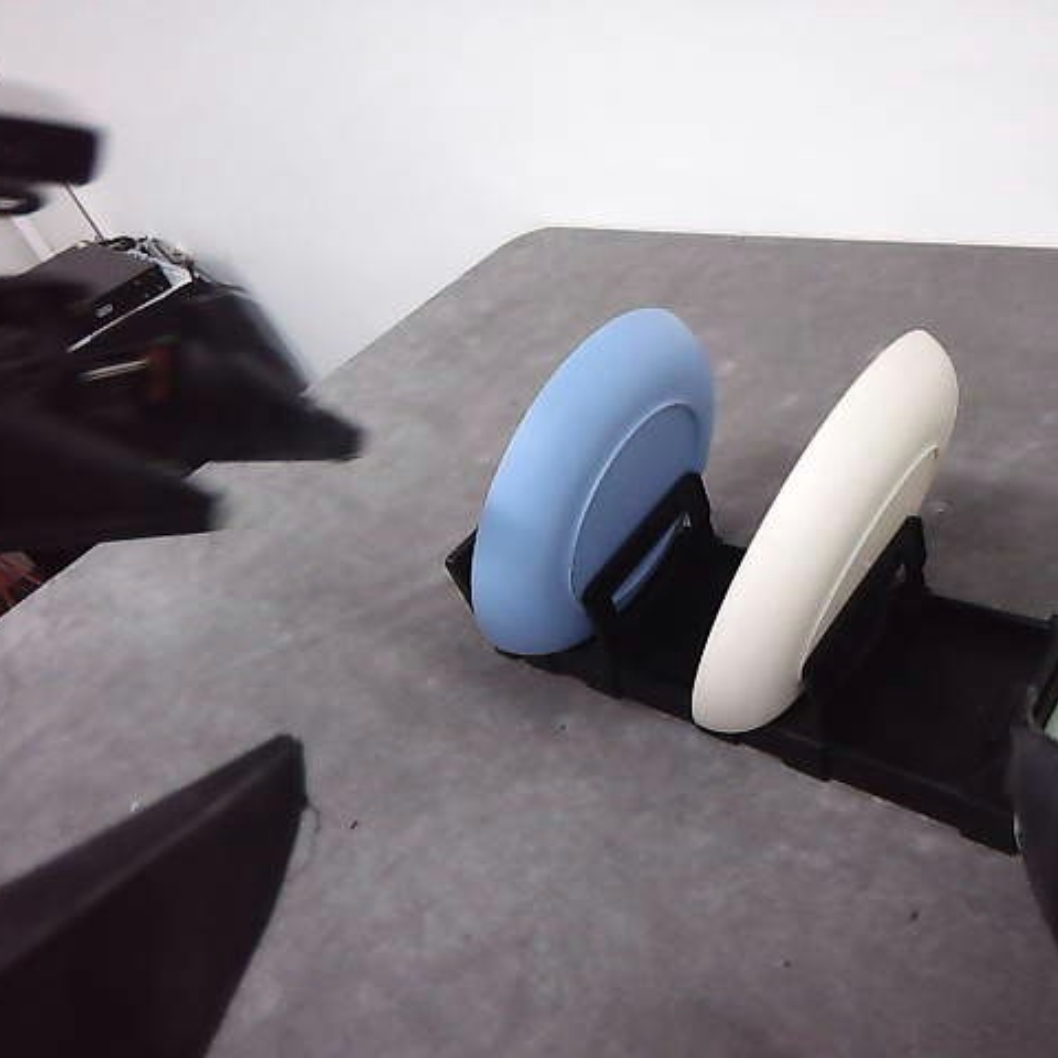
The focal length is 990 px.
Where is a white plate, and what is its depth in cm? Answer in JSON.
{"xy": [867, 468], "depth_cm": 35.7}
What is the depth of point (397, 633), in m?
0.65
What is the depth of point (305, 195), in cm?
138.7
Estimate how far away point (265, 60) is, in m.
1.23
